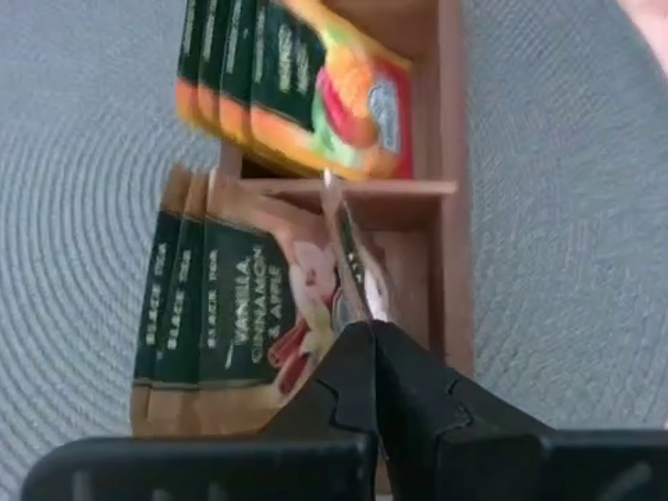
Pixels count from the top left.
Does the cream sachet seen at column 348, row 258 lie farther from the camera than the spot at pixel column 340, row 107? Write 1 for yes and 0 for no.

0

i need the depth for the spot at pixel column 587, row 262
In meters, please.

That's 0.172 meters.

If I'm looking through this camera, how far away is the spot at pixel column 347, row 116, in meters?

That's 0.152 meters.

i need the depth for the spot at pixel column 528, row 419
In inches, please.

Maybe 2.5 inches.

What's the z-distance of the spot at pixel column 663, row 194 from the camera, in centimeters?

I'd say 17.7 centimeters.

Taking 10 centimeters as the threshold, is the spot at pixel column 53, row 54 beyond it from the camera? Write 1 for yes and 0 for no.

1

